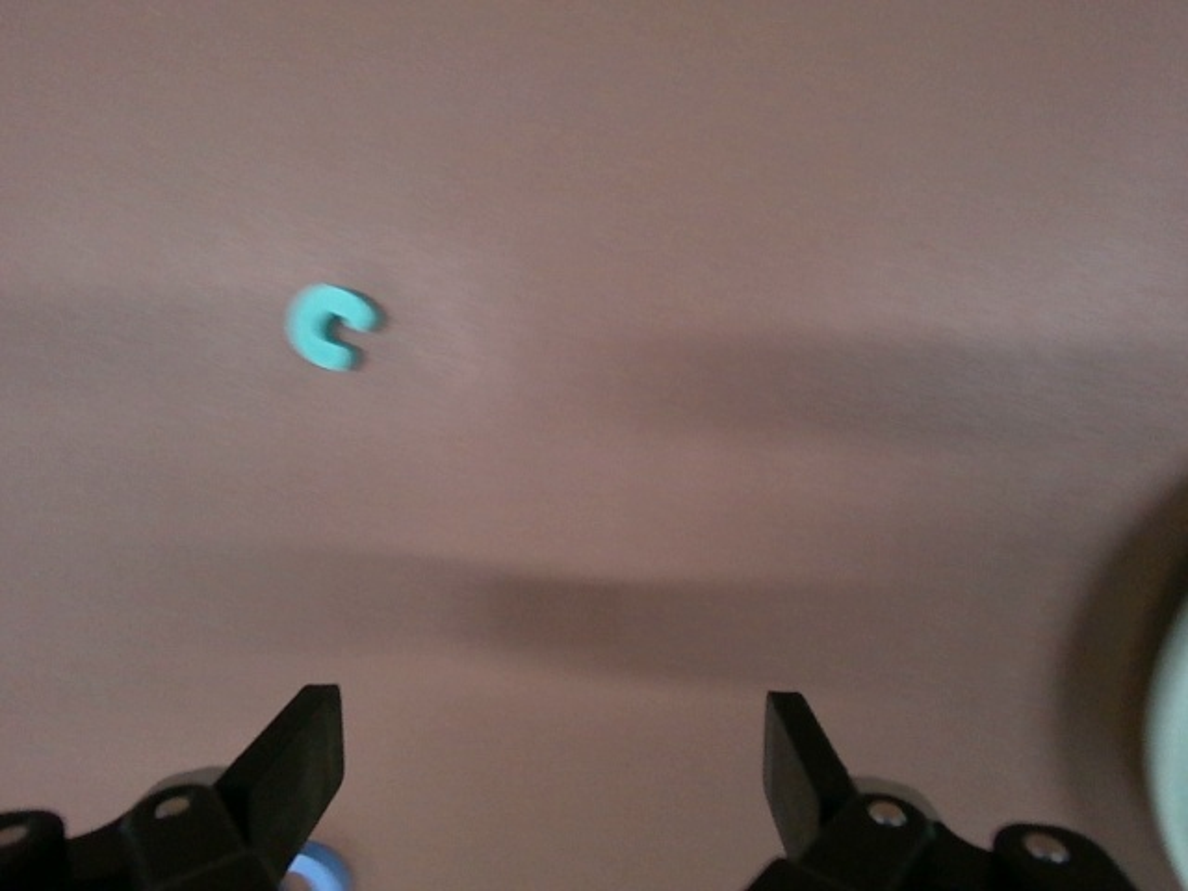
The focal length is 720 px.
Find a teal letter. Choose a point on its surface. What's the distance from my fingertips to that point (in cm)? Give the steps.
Where the fingertips would meet: at (554, 725), depth ≈ 16.4 cm
Teal letter: at (333, 329), depth ≈ 22.4 cm
Ahead = object depth − fingertip depth = 22.4 − 16.4 = 6.0 cm
Right of the fingertips ≈ -7.3 cm
Down from the fingertips ≈ -10.1 cm
Total distance = √(ahead² + right² + down²) = √(6.0² + (-7.3)² + (-10.1)²) = 13.8 cm
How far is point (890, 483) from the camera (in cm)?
22.8
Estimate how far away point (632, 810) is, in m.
0.25
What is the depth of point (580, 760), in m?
0.24
